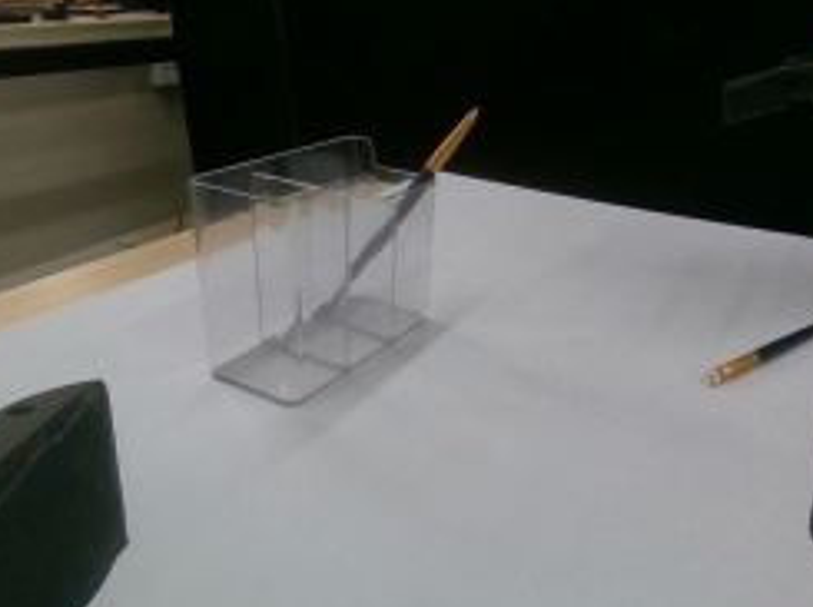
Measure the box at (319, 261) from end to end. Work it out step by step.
Actual span ≈ 12.7 cm
Edges: (307, 148), (333, 379)
Span in the image = √((333 − 307)² + (379 − 148)²) = 232 px
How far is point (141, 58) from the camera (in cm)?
135.9
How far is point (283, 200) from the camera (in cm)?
30.1
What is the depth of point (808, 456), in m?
0.320
